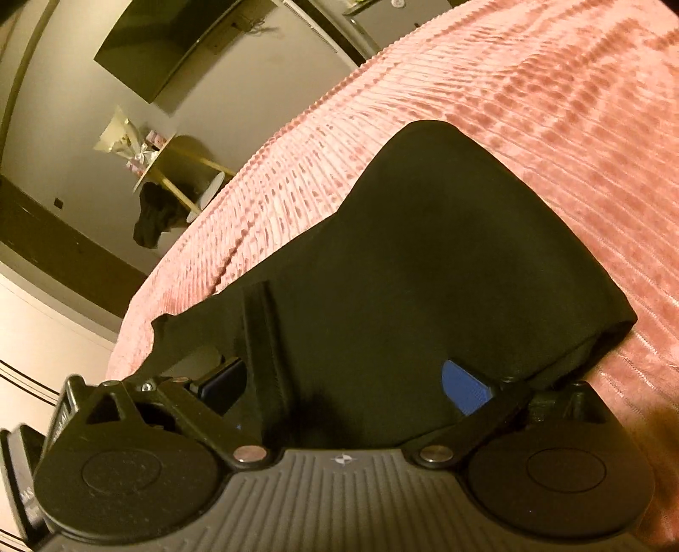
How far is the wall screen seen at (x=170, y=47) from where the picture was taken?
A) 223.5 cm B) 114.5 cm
B
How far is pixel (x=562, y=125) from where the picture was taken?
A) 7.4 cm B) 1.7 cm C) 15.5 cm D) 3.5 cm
C
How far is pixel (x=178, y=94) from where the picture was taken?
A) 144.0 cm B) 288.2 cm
A
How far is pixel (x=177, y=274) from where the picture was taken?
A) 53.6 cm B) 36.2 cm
A
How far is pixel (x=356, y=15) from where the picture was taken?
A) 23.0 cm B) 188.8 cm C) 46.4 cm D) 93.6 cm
D
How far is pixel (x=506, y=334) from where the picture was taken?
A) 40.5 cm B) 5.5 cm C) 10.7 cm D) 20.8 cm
C
